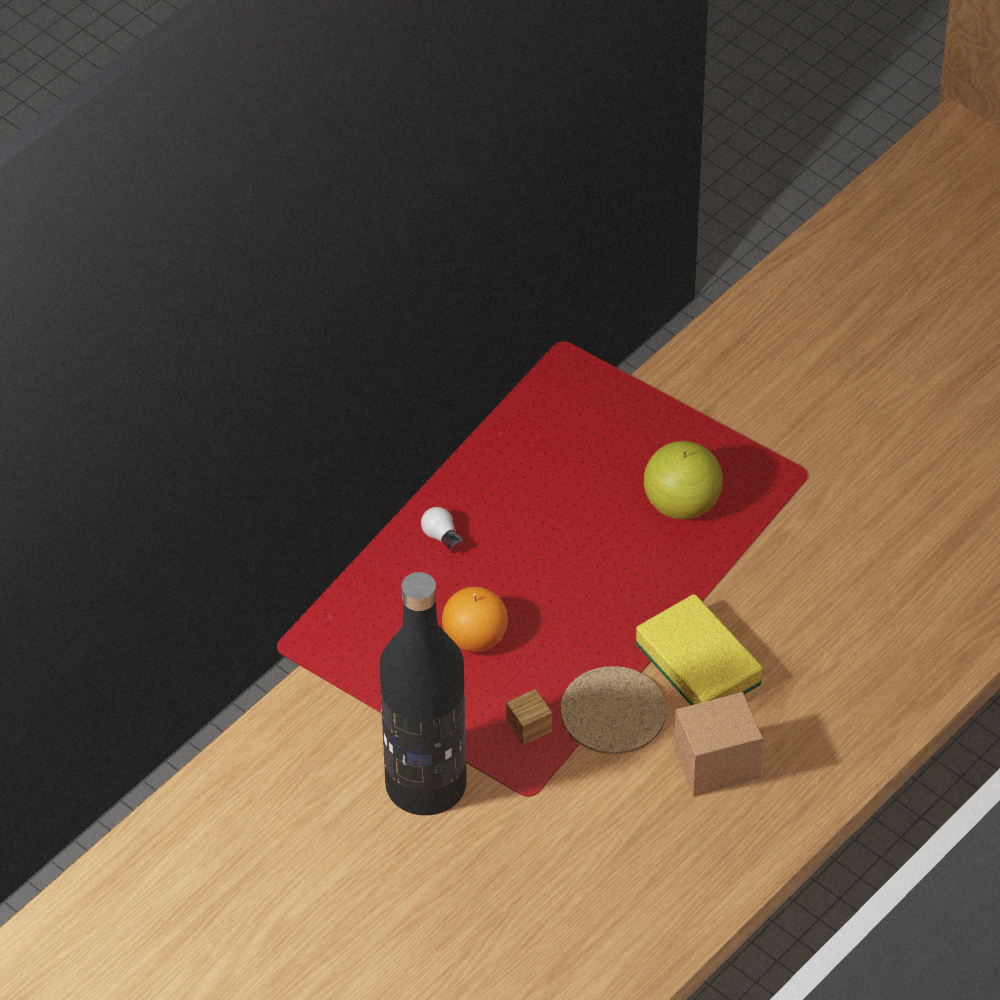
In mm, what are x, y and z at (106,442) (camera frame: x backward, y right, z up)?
(-4137, -394, 58)

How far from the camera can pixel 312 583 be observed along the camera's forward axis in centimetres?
464.9

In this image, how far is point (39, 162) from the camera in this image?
3.780 meters

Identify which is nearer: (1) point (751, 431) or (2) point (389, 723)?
(2) point (389, 723)

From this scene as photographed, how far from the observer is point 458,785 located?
12.526ft

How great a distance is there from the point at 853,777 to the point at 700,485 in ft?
1.103

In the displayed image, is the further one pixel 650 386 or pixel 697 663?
pixel 650 386

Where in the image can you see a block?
(529, 716)

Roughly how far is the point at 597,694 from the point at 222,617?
738mm

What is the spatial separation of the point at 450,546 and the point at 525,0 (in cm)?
65.2

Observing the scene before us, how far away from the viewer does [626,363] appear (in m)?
4.961

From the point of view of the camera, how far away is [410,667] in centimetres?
367.0

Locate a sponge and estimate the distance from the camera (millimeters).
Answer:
(698, 652), 3906 millimeters

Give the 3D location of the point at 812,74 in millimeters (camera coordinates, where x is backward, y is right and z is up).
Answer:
(-5261, 398, 542)

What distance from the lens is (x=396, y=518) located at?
4046 millimetres

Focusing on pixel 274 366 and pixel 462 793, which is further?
pixel 274 366

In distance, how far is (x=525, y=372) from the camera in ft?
15.676

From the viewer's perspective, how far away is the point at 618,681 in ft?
12.847

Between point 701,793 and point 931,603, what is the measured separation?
0.319 metres
